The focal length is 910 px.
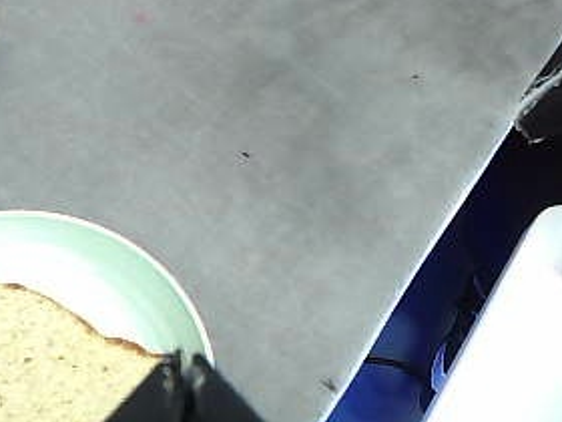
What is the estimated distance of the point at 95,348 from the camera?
46.6 cm

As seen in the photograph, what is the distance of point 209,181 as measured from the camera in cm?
56.6

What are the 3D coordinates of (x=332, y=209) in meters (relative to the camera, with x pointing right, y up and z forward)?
(0.032, 0.001, 0.578)

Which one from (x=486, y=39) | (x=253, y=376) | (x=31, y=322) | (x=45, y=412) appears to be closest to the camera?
(x=45, y=412)

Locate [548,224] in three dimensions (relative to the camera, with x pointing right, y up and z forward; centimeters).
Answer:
(17.2, -0.8, 61.5)

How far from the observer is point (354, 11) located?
2.276ft

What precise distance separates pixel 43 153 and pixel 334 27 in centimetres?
24.8

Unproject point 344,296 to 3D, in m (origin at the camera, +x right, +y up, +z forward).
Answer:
(0.037, -0.050, 0.543)

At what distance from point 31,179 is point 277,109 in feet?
0.578

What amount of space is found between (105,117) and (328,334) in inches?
7.74

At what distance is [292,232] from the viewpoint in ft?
1.841

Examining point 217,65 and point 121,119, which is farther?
point 217,65

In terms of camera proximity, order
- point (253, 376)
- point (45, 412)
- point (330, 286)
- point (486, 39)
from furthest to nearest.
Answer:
point (486, 39) → point (330, 286) → point (253, 376) → point (45, 412)

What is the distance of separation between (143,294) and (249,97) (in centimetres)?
18.0

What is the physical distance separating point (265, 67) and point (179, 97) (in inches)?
2.82

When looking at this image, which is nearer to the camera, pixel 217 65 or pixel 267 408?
pixel 267 408

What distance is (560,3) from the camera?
2.482 ft

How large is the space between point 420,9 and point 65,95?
0.953 ft

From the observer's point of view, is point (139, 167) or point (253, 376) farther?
point (139, 167)

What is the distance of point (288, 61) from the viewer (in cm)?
64.5

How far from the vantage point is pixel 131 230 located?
0.532 meters

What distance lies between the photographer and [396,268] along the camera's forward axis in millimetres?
565

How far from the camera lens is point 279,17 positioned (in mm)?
670
